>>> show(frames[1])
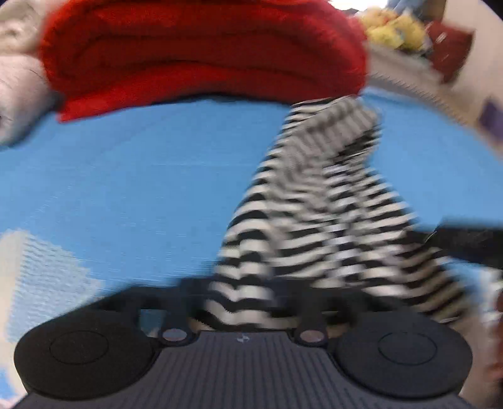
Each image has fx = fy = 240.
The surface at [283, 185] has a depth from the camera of 180 mm.
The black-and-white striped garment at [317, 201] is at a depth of 179 mm.
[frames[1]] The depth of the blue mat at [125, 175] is 203 mm.
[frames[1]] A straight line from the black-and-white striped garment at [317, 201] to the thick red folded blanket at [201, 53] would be 274 mm long.
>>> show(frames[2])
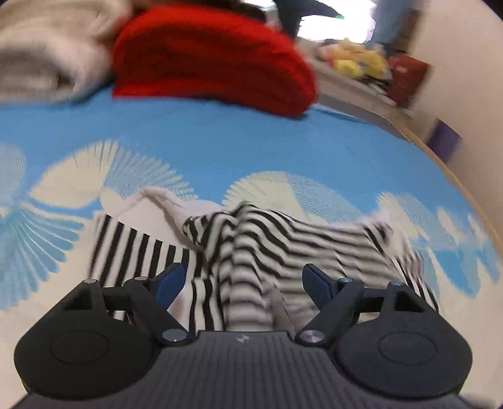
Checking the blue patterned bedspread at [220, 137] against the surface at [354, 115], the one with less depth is the blue patterned bedspread at [220, 137].
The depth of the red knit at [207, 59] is 485 mm.
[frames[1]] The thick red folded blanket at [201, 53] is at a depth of 285 mm.
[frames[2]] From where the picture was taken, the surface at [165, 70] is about 493 mm away.
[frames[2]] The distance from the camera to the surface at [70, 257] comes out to 200 mm.
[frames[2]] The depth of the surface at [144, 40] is 410 mm.
